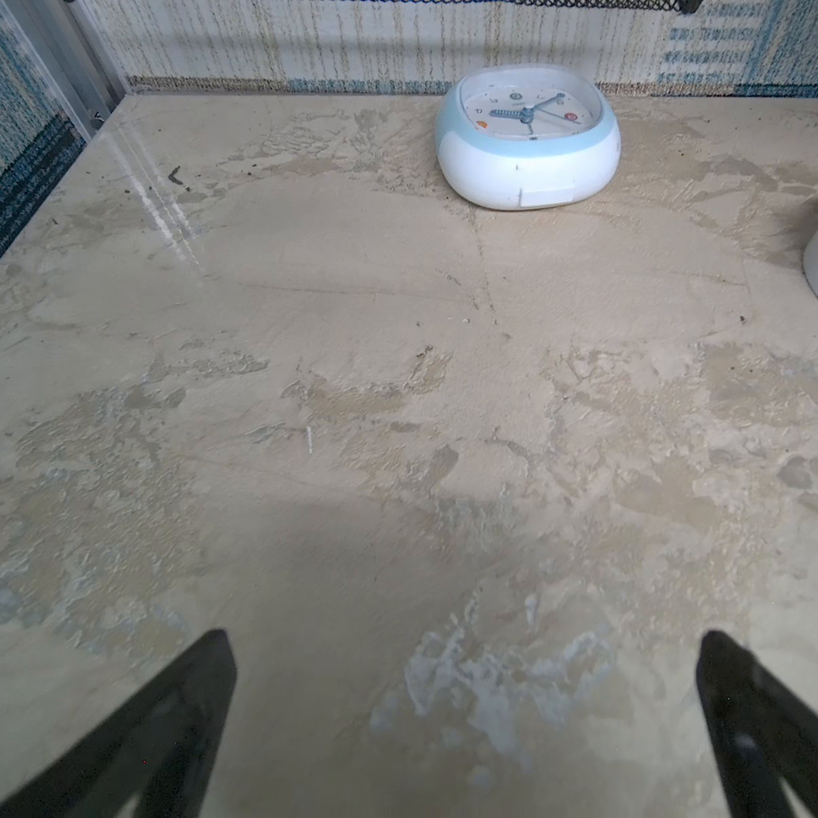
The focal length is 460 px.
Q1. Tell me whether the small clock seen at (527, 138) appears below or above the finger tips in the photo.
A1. Above.

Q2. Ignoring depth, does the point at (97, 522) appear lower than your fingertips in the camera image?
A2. No.

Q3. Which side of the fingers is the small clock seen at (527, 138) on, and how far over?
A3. Right 32 millimeters.

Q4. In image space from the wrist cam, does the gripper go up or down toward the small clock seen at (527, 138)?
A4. Up.

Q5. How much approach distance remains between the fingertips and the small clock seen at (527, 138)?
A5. 212 millimeters.

